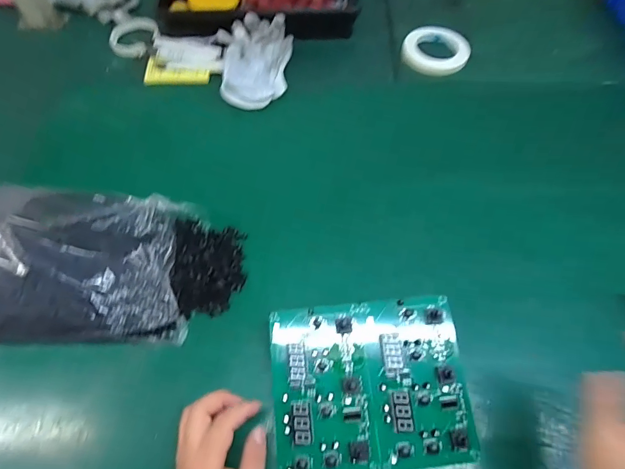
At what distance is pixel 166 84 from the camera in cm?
66.5

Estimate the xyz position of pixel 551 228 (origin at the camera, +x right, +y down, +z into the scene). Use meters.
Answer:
(0.334, -0.009, 0.527)

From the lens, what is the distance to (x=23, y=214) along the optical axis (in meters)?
0.439

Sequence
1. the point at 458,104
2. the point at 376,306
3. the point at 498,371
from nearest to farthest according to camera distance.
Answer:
the point at 376,306 → the point at 498,371 → the point at 458,104

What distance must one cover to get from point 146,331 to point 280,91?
42.3cm

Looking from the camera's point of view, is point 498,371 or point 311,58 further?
point 311,58

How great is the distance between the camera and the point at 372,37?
72.5cm

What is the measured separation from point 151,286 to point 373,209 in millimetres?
417

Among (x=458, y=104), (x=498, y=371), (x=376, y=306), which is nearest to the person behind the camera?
(x=376, y=306)

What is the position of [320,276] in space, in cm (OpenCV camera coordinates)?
(1.5, 7.8, 71.9)

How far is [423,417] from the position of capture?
0.391 m

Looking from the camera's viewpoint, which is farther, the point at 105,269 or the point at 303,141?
the point at 303,141

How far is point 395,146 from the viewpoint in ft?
2.317

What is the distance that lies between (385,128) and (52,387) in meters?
0.626

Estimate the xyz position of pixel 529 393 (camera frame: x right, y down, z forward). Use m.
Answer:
(0.279, 0.205, 0.488)

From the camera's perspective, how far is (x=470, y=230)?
0.623 metres

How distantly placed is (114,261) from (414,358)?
35.6 centimetres

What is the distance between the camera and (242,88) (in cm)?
62.3

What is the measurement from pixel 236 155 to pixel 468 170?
0.410 meters

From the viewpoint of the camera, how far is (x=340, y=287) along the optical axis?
70.2cm

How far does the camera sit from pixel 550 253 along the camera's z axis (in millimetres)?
518

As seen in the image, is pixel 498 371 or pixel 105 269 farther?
pixel 498 371

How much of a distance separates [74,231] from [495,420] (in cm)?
58.2
